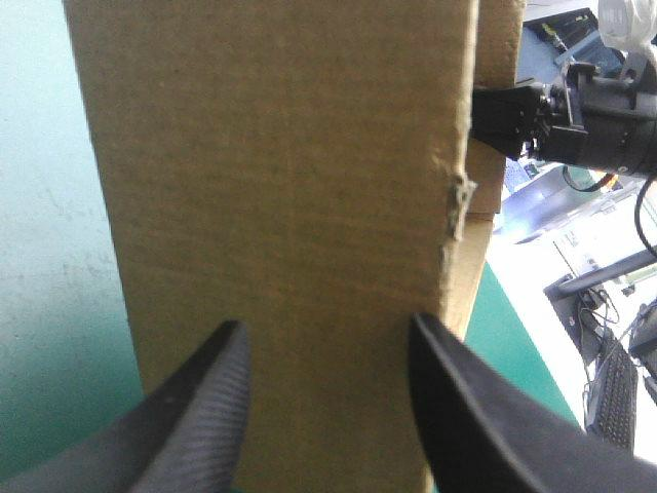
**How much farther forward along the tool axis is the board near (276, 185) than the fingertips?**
1.4 centimeters

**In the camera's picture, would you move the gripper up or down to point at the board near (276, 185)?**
up

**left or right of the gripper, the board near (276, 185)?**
left

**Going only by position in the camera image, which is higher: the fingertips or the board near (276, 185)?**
the board near (276, 185)

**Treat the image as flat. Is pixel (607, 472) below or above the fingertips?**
below

